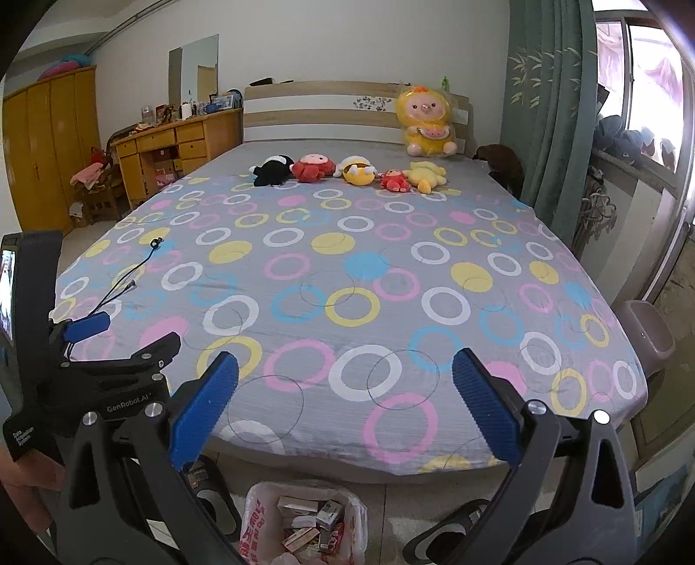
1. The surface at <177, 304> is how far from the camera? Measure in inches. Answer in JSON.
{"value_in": 18.8}
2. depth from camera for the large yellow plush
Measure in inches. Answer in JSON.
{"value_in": 57.5}
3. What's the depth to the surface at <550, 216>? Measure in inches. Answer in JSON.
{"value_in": 42.8}
